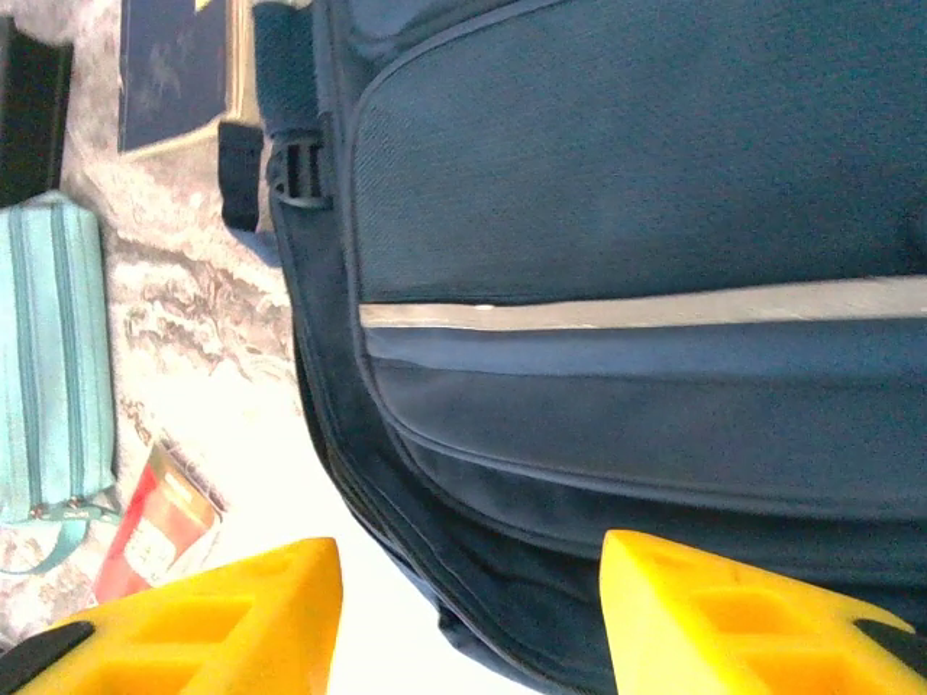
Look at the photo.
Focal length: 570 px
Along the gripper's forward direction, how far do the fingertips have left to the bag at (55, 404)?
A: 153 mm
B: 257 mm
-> B
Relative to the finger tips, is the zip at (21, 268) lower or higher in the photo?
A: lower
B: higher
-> B
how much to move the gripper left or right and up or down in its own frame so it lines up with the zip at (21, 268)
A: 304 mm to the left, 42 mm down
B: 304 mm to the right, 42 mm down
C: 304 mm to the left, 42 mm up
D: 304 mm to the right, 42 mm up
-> A
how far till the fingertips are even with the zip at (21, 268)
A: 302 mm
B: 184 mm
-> A
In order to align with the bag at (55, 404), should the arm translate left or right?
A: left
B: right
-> A
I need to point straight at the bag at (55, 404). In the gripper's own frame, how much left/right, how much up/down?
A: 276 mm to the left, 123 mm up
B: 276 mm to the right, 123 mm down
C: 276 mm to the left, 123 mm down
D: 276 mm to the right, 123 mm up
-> C
